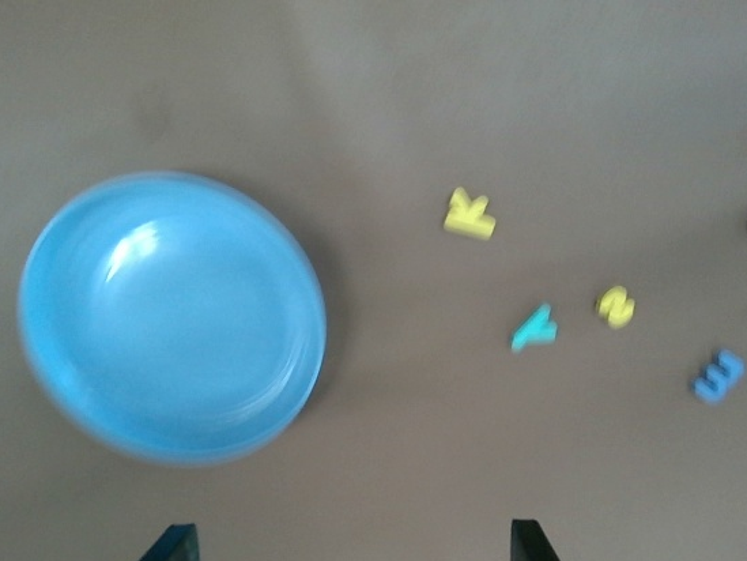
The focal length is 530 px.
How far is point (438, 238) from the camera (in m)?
0.362
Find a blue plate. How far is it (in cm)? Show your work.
Pixel: (173, 316)
Edges: (43, 231), (303, 404)
Span in pixels = √((303 - 43)² + (404 - 231)²) = 312 px
True span ≈ 19.9 cm
Depth = focal length · true span / span in pixels = 530 · 19.9 / 312 = 33.8 cm
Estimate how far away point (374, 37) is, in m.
0.320
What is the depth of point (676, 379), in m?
0.405
